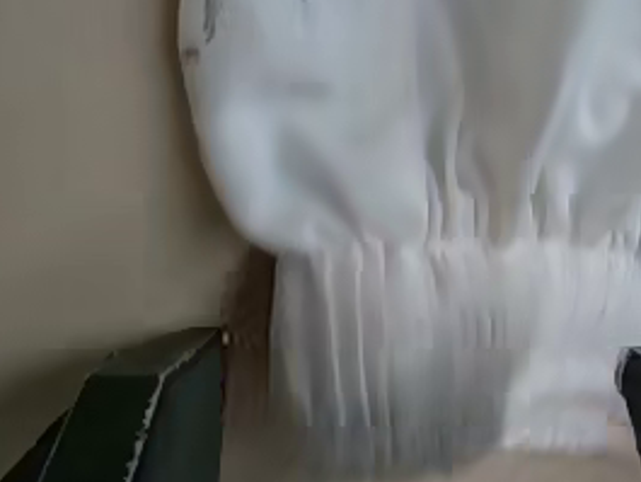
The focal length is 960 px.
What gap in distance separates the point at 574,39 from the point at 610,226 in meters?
0.027

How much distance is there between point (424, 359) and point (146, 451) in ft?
0.141

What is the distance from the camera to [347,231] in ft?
0.315

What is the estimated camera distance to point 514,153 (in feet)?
0.330

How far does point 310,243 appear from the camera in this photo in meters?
0.094

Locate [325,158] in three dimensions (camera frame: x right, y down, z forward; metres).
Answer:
(0.001, -0.008, 0.092)

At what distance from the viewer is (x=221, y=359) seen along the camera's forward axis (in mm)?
97

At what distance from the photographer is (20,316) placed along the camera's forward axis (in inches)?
3.48

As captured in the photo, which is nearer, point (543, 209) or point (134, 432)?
point (134, 432)

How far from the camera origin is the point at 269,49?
0.085 meters

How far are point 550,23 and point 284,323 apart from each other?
0.041 metres

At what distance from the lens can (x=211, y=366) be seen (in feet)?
0.299

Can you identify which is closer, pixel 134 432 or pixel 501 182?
pixel 134 432

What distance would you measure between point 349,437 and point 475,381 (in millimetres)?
17

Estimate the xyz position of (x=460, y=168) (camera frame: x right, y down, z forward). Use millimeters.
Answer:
(15, -8, 101)

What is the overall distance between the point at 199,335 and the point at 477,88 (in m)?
0.038

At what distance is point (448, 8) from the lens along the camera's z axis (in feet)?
0.312

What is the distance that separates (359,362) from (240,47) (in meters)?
0.035

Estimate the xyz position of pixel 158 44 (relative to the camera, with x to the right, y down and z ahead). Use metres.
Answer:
(-0.014, -0.017, 0.088)

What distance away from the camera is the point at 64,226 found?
89mm
